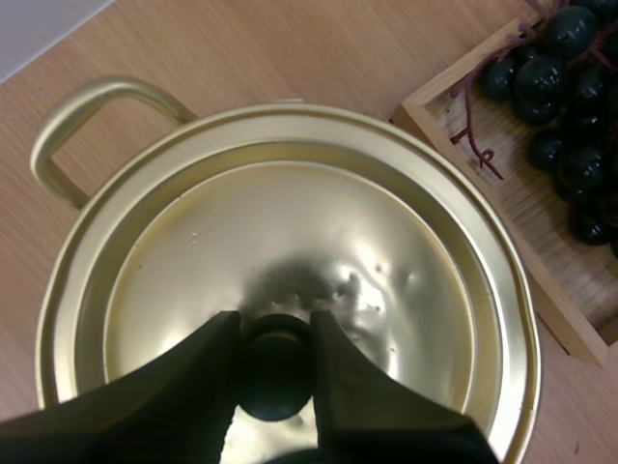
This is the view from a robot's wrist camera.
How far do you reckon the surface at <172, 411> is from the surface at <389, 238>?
9.0 centimeters.
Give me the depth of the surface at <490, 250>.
12.9 centimeters.
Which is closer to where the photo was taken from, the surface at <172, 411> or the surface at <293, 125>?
The surface at <172, 411>.
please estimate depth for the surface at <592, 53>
16.3 centimeters.
